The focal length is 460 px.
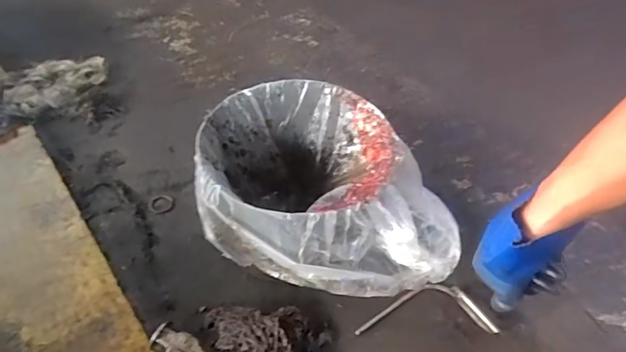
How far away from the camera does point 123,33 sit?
119.3 cm

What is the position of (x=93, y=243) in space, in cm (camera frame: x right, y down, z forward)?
(-35.4, 10.9, 74.1)

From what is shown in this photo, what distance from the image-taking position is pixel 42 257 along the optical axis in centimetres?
72.2

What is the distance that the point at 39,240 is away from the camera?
0.741 meters

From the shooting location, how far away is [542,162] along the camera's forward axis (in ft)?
3.004

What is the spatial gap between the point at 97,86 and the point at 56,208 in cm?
33.8

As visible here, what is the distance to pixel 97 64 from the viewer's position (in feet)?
3.312

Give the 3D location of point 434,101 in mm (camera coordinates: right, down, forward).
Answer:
(277, -170, 1043)

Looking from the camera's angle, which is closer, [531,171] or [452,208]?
[452,208]

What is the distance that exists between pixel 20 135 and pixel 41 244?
27.5cm

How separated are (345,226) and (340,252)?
0.054m

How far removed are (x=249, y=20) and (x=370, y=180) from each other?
30.21 inches

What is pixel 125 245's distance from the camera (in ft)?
2.437

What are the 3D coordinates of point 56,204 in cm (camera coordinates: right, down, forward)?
(-43.9, 5.0, 78.5)

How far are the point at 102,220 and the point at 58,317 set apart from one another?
17.3 centimetres

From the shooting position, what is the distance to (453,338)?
2.201 ft

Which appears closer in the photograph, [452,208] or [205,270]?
[205,270]

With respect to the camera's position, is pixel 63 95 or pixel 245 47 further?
pixel 245 47

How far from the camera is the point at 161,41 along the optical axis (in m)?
1.151

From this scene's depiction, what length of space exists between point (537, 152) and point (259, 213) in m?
0.638

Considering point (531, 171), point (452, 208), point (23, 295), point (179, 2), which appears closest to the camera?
point (23, 295)

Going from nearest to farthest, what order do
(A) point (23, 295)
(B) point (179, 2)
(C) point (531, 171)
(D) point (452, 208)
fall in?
(A) point (23, 295) < (D) point (452, 208) < (C) point (531, 171) < (B) point (179, 2)

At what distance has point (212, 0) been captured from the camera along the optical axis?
1301mm
